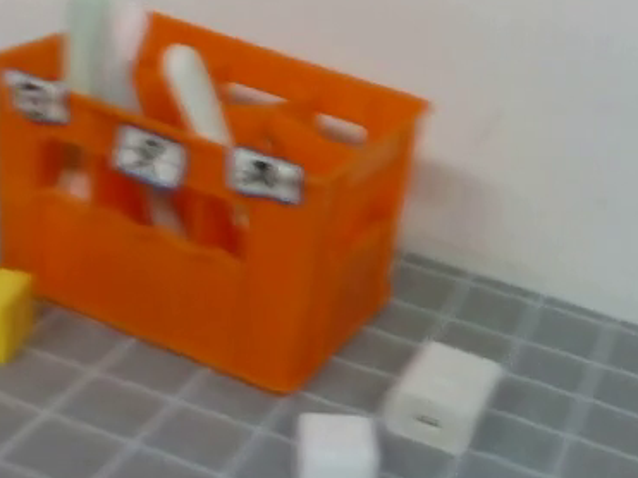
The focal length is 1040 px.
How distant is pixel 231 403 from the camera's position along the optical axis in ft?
1.76

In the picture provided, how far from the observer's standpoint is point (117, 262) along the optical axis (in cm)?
56.5

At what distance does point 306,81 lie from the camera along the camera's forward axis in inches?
24.67

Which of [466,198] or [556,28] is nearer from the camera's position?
[556,28]

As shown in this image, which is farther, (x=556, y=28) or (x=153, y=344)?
(x=556, y=28)

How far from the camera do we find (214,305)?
550 millimetres

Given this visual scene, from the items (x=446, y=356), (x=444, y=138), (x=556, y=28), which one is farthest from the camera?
(x=444, y=138)

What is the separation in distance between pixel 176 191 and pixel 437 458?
192 millimetres

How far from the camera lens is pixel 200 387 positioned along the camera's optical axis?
0.54m

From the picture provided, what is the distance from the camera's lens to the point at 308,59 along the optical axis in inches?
26.96

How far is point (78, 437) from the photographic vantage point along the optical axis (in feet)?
1.63

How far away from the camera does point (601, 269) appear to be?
2.186 ft

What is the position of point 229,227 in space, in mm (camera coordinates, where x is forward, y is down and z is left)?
(543, -6, 46)

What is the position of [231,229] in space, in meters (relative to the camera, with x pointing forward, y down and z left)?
(0.543, -0.005, 0.045)

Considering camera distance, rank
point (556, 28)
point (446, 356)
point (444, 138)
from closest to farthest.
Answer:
point (446, 356) → point (556, 28) → point (444, 138)

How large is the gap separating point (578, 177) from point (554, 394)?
144 mm

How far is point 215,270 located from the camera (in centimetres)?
53.9

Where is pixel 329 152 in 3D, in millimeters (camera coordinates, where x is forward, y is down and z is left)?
(592, -48, -6)

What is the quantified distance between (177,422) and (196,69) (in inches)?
7.21

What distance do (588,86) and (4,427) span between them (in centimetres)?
37.6

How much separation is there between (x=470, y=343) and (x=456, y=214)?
107mm

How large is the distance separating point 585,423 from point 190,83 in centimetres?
28.1

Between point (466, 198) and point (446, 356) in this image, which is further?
point (466, 198)
